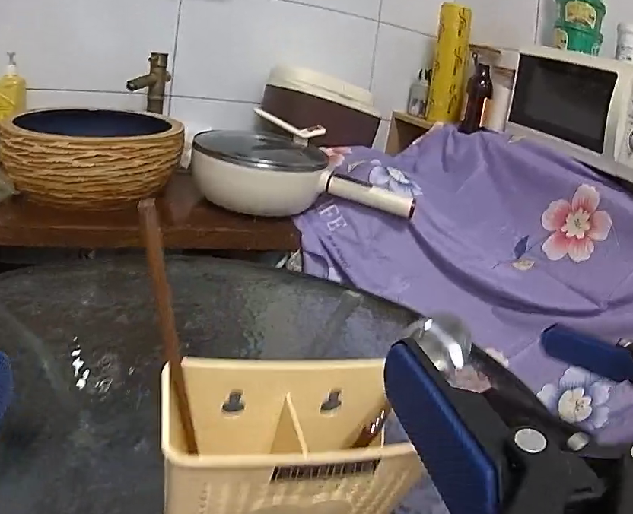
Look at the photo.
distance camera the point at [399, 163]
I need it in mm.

1170 millimetres

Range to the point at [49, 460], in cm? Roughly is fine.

31 centimetres

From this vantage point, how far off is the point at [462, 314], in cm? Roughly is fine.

86 centimetres

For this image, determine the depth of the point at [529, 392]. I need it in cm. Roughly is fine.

54 centimetres

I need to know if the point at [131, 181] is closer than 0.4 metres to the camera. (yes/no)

No

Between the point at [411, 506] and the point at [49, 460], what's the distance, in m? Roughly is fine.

0.30 metres

